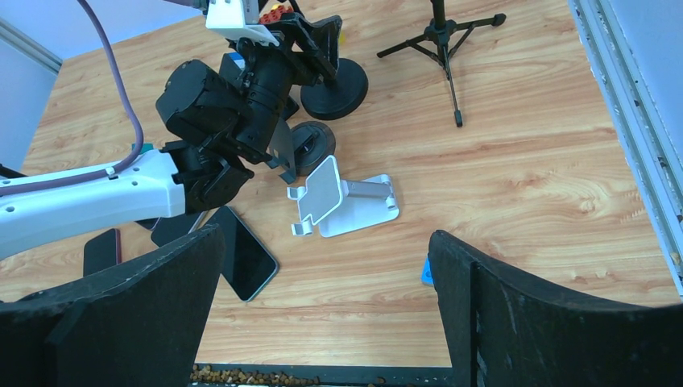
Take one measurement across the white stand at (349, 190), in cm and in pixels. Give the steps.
True size ≈ 12.3 cm
Edge pixels: (298, 204), (390, 180)
Apparent size = √((390 - 298)² + (204 - 180)²) = 95 px
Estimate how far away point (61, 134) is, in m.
0.772
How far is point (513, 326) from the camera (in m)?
0.076
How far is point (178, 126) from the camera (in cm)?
32.7
